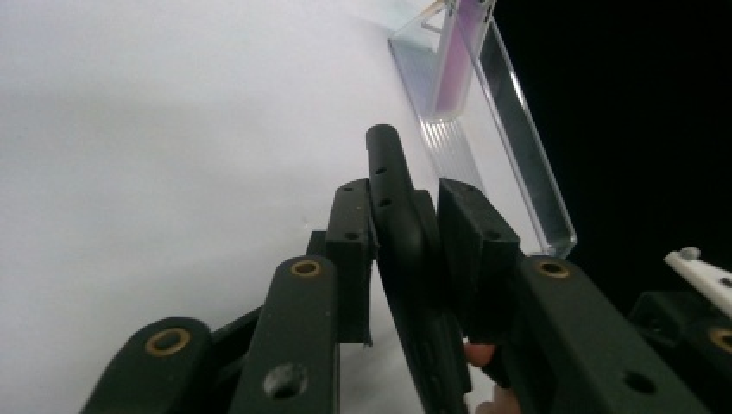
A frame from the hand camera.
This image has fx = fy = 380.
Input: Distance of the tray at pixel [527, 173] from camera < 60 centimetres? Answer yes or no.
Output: yes
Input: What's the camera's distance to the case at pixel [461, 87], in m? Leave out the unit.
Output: 0.381
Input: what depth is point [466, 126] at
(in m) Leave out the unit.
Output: 0.436
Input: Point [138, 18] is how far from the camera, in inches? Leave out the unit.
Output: 7.5
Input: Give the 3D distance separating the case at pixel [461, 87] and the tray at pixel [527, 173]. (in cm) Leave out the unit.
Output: 11.4
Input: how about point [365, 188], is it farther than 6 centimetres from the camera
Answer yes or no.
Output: yes
